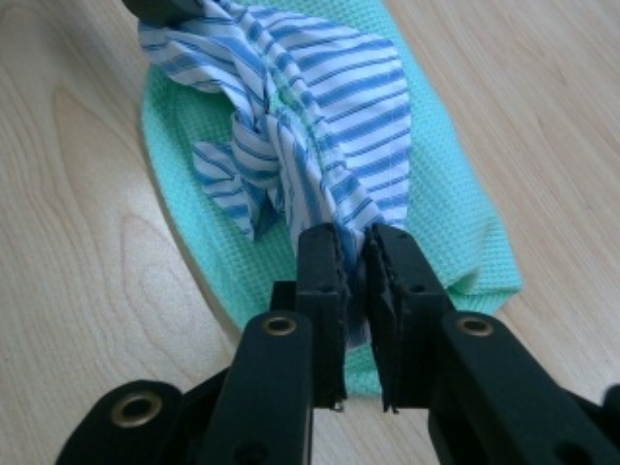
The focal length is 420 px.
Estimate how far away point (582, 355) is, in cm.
18.3
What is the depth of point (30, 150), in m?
0.14
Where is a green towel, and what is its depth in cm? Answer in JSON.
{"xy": [446, 239], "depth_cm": 14.5}
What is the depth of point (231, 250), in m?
0.15
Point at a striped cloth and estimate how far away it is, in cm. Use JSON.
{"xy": [310, 165], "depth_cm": 10.0}
